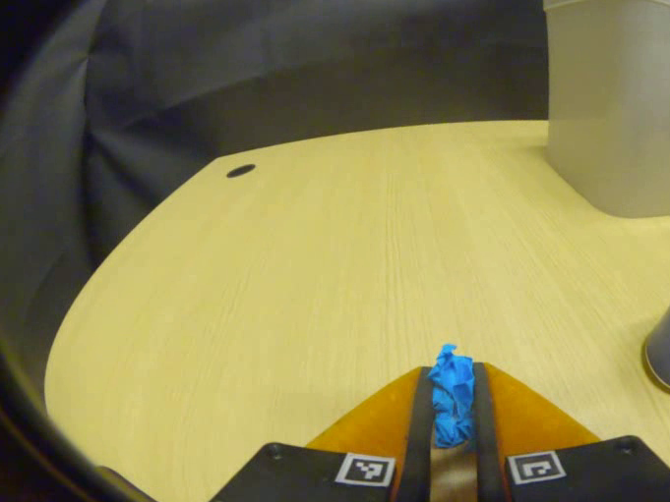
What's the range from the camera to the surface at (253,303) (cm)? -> 25.3 centimeters.
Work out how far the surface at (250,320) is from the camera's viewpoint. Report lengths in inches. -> 9.3 inches.
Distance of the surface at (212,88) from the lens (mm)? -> 600 millimeters.
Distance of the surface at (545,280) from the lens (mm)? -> 190 millimeters.
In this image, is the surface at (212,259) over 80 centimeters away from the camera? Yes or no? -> No.
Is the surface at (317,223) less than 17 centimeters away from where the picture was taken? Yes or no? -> No.
